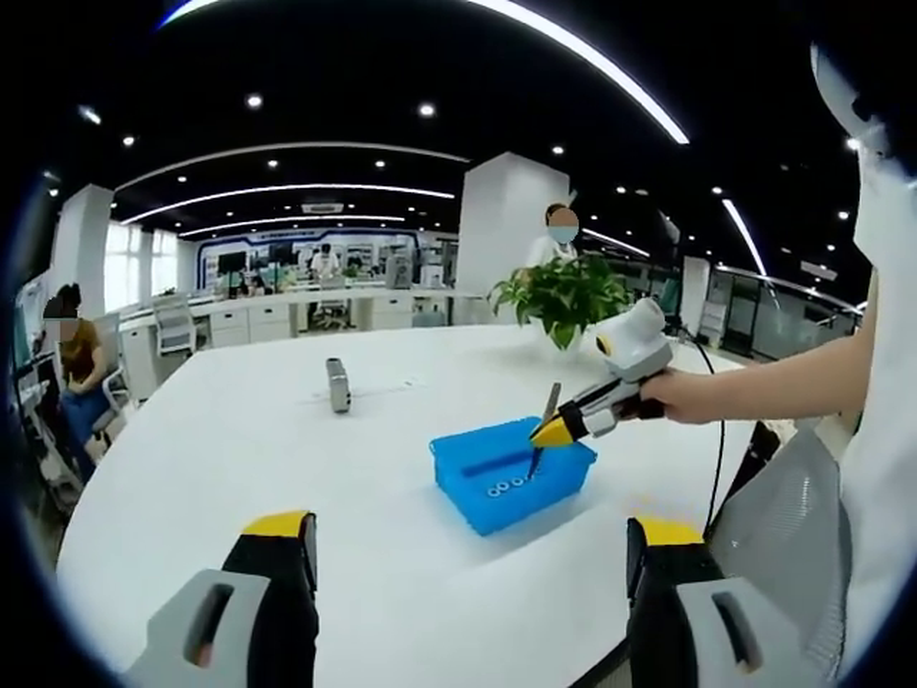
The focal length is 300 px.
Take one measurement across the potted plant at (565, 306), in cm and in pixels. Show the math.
Real size ≈ 21.8 cm
Edge pixels: (534, 266), (584, 330)
Size in the image = √((584 - 534)² + (330 - 266)²) = 81 px
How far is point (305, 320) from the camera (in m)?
4.01
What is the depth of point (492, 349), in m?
0.95
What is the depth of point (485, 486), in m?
0.34
